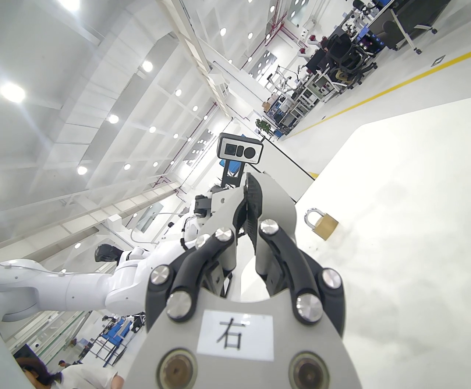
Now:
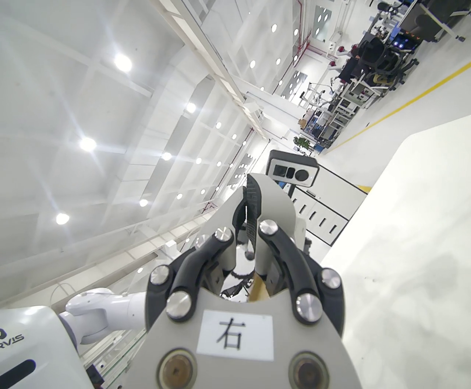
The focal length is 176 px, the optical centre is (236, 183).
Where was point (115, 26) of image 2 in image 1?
out of view
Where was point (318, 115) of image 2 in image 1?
[281, 101]
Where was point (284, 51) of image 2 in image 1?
[258, 26]
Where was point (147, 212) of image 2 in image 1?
[87, 182]
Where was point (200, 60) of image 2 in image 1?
[165, 12]
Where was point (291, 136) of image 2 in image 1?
[253, 118]
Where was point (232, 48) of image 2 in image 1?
[203, 8]
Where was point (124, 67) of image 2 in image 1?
[70, 5]
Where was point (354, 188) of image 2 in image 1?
[305, 174]
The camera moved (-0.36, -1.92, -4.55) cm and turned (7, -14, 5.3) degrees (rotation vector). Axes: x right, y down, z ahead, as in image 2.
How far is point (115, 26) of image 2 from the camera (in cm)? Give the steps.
Same point in image 1: out of view, so can't triangulate
Depth by eye ≈ 267.0 cm
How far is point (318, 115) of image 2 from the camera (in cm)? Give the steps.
Same point in image 1: (281, 101)
Lens distortion: small
With the camera's turn undone = (281, 101) rotated by (-7, 14, -5.3) degrees = (320, 114)
Shift in x = 320 - 318 = 2 px, too small to triangulate
Depth by eye ≈ 560.2 cm
